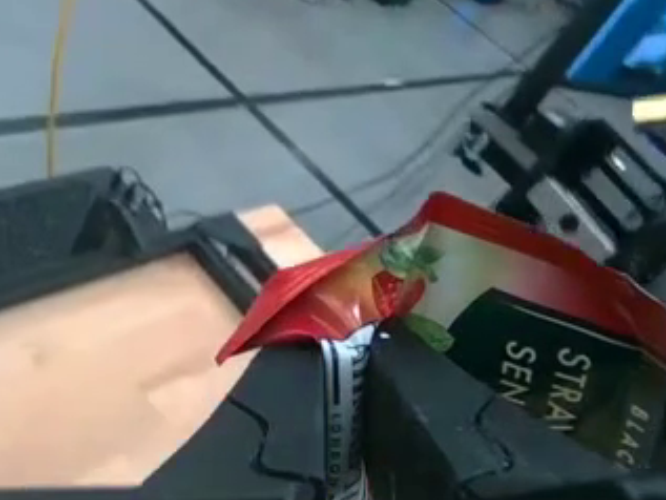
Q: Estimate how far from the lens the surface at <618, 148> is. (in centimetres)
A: 21.6 centimetres or so.
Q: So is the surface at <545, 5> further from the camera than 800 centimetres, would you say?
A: No.
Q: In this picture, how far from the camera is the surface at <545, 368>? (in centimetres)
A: It's about 10.8 centimetres away.
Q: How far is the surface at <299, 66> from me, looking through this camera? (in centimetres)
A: Depth: 350.1 centimetres.
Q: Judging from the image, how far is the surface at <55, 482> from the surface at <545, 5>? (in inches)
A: Around 241.9 inches.
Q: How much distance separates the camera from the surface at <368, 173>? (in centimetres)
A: Maybe 305.5 centimetres.
